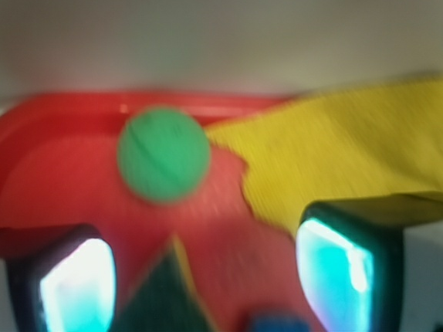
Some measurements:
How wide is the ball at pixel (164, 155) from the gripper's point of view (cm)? 3.8 cm
